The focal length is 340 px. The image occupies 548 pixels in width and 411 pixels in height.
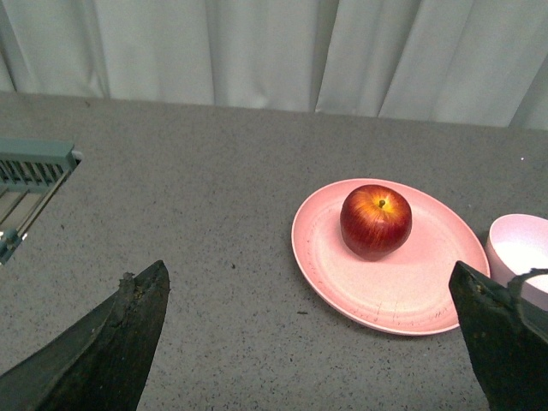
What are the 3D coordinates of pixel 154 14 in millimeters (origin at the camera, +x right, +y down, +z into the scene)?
(-199, -327, 567)

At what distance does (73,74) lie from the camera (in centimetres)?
65.1

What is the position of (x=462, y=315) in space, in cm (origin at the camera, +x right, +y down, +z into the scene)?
(5.2, 2.9, 9.2)

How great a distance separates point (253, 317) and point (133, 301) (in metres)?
0.29

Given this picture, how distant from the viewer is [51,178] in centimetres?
56.6

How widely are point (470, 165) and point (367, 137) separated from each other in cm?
17.9

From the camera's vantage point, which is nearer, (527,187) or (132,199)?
(132,199)

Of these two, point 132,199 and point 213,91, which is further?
point 213,91

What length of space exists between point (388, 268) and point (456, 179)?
24.9cm

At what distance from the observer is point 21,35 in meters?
0.59

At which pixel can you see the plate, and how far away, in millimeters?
(402, 295), 375 millimeters

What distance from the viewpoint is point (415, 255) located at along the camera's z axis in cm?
41.6

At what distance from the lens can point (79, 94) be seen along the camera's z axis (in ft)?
2.22

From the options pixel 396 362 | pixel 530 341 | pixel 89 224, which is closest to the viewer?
pixel 530 341

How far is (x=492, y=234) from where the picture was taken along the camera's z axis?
0.41 m

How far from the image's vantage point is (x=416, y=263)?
40.8cm

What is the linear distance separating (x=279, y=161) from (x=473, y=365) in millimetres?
481

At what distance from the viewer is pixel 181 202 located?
0.47 meters
